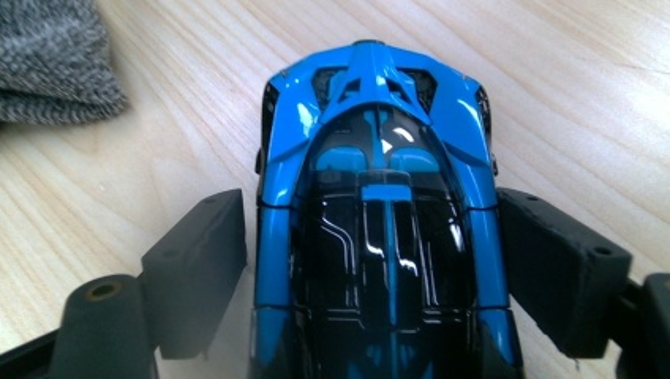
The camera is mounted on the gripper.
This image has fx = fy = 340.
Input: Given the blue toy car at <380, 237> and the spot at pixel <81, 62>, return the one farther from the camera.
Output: The spot at pixel <81, 62>.
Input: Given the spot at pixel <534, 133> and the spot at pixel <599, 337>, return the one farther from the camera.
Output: The spot at pixel <534, 133>.
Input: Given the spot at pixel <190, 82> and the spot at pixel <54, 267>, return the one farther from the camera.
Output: The spot at pixel <190, 82>.
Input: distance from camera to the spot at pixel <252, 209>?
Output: Around 11.4 cm.
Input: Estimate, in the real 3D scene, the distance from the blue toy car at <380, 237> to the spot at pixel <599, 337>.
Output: Around 4.5 cm.
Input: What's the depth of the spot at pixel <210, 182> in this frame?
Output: Around 11.7 cm.
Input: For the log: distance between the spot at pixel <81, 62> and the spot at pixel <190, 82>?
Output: Around 3.4 cm.
